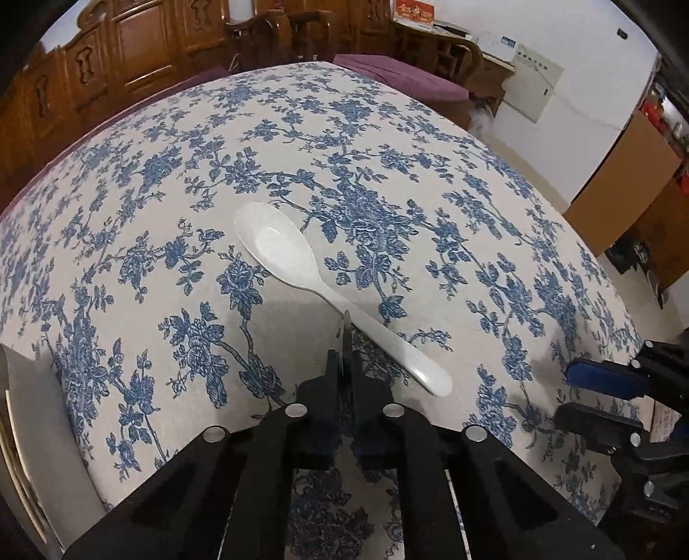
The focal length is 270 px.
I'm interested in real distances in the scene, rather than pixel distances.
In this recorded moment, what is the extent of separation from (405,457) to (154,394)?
129 mm

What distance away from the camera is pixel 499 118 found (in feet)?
3.752

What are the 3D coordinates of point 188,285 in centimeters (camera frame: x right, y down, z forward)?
(-9.4, -0.4, 14.1)

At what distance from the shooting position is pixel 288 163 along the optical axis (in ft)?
0.664

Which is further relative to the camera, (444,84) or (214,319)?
(444,84)

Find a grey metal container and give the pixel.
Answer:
[39, 435]

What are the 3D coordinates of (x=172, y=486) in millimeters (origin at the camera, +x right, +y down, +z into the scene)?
(-44, 49, 43)

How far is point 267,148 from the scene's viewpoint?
21.2 centimetres

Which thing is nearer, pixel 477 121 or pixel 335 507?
pixel 335 507

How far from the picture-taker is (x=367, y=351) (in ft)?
0.447

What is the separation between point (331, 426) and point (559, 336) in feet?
0.619

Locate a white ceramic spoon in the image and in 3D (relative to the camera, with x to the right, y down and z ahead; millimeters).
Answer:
(293, 257), at (-29, -20, 149)

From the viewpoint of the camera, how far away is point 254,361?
126 mm

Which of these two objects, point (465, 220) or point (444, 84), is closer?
point (465, 220)

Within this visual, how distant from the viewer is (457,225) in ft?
0.625

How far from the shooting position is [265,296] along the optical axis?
0.144 m

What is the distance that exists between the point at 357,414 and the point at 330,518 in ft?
0.232

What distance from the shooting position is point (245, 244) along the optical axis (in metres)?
0.151

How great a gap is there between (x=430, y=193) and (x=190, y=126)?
286 millimetres
